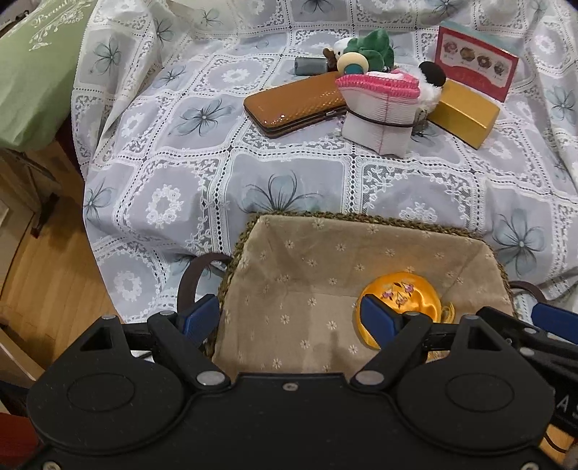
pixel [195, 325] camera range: 4.2 inches
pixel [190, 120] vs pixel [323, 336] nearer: Pixel [323, 336]
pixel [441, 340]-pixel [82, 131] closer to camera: Pixel [441, 340]
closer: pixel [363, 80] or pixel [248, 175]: Pixel [363, 80]
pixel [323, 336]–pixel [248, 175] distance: 6.6 inches
